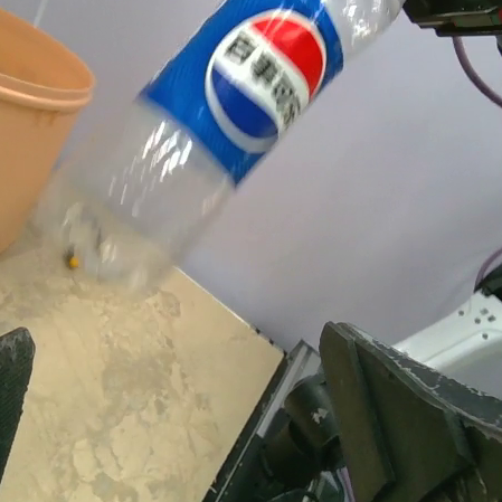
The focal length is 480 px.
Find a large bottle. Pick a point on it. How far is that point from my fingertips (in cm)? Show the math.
Where the fingertips would meet: at (185, 331), depth ≈ 14.8 cm
Large bottle: at (139, 190), depth ≈ 19.6 cm
Forward = object depth - fingertip depth = 19.6 - 14.8 = 4.8 cm
Right of the fingertips ≈ -2.1 cm
Down from the fingertips ≈ -4.9 cm
Total distance = √(forward² + right² + down²) = √(4.8² + (-2.1)² + (-4.9)²) = 7.2 cm
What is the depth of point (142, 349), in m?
0.623
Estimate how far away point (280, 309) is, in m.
0.834
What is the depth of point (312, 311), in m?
0.811
